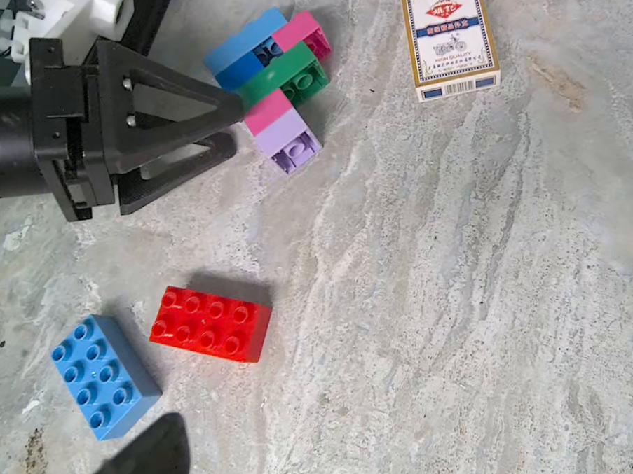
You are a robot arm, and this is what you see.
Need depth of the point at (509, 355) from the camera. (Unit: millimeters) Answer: 263 mm
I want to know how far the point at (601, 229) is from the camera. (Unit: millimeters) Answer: 259 mm
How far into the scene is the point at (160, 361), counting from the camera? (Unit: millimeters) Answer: 336 mm
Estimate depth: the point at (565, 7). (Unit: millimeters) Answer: 300 mm
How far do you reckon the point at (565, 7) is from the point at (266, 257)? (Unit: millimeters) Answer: 269 mm
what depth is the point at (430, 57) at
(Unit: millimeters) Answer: 302 mm
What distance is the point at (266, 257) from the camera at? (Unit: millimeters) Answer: 328 mm
